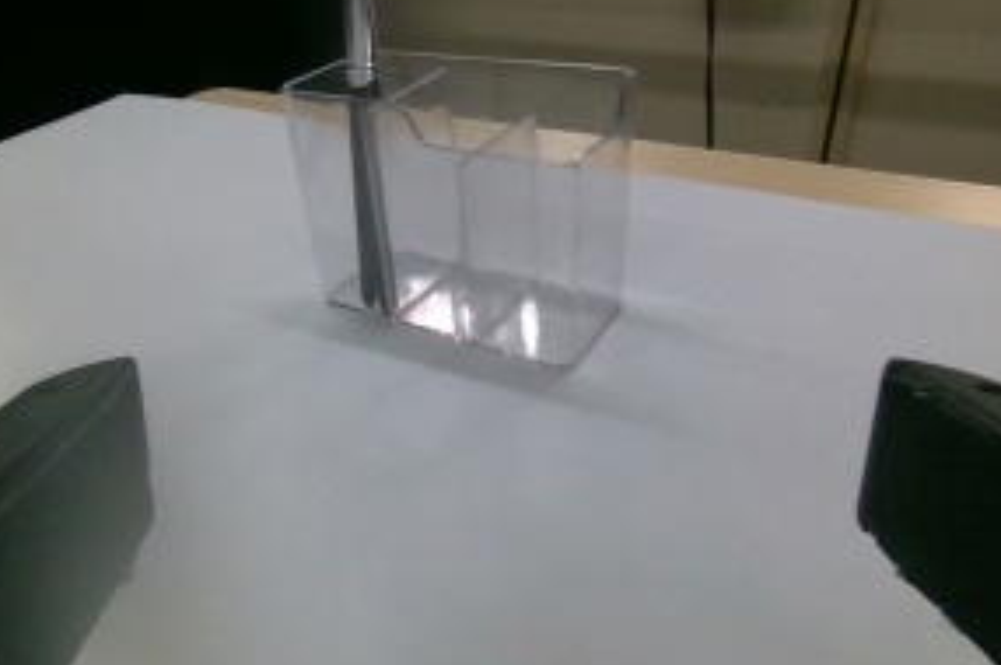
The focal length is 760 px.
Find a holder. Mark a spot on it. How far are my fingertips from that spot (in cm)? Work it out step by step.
Where the fingertips would meet: at (496, 378), depth ≈ 11.2 cm
Holder: at (481, 222), depth ≈ 27.6 cm
Ahead = object depth - fingertip depth = 27.6 - 11.2 = 16.4 cm
Right of the fingertips ≈ 0.7 cm
Down from the fingertips ≈ -4.7 cm
Total distance = sqrt(ahead^2 + right^2 + down^2) = sqrt(16.4^2 + 0.7^2 + (-4.7)^2) = 17.1 cm
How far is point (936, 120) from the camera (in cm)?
125.3
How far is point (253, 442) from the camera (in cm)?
27.8
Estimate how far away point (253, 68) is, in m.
1.268
